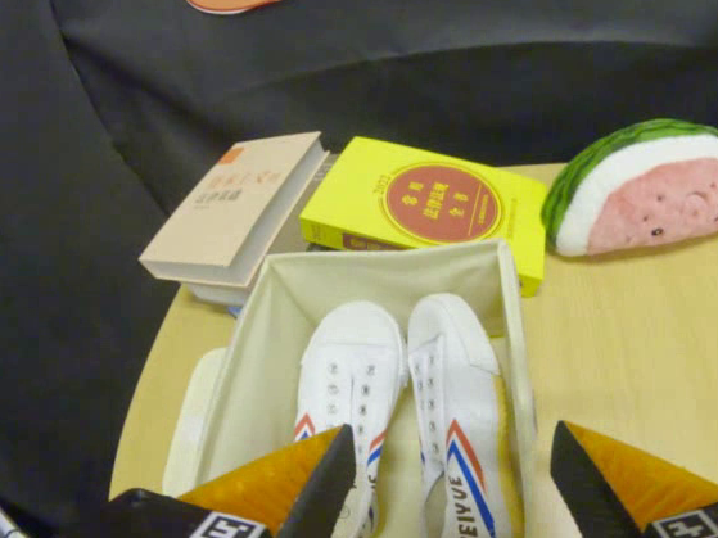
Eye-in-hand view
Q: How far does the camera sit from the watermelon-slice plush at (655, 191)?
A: around 34.0 cm
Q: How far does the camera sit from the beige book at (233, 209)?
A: around 46.2 cm
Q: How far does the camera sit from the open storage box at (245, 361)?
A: around 28.8 cm
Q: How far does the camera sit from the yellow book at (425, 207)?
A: around 44.0 cm
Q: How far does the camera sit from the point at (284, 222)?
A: around 46.4 cm
